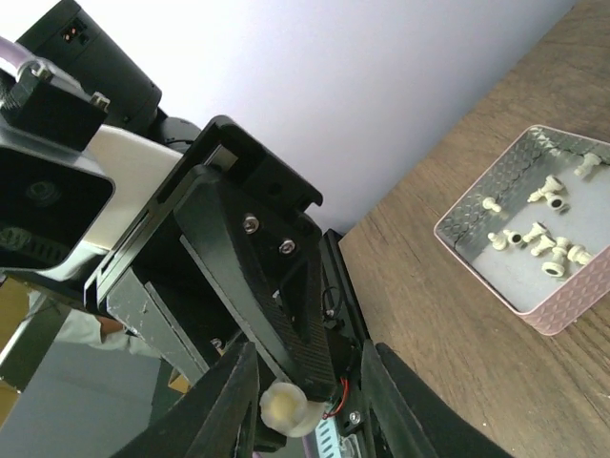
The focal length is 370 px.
Prompt: Distance from the spot at pixel (72, 388) to the spot at pixel (211, 177), in centimeters?
Response: 214.1 cm.

Prompt: For this image, determine the depth of the spot at pixel (376, 26). I need it in centimeters.
Response: 59.0 cm.

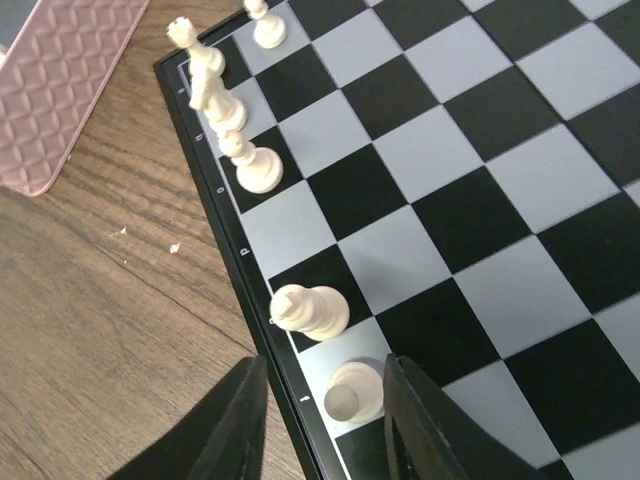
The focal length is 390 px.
Prompt: Distance from the spot at pixel (299, 385) to the spot at pixel (581, 228), in centimeters?
Response: 11.3 cm.

Prompt: For this image, determine the depth of the spot at pixel (77, 75). I need it in centimeters.
Response: 21.8 cm.

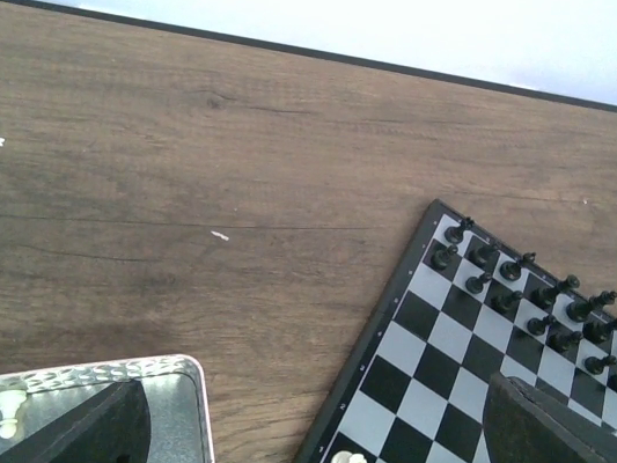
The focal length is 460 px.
Prompt: Distance from the spot at pixel (208, 396) to the spot at pixel (597, 251), in centimeters?
Response: 43.3 cm.

Prompt: For this image, determine the depth of the spot at pixel (339, 5). I need it in centimeters.
Response: 50.2 cm.

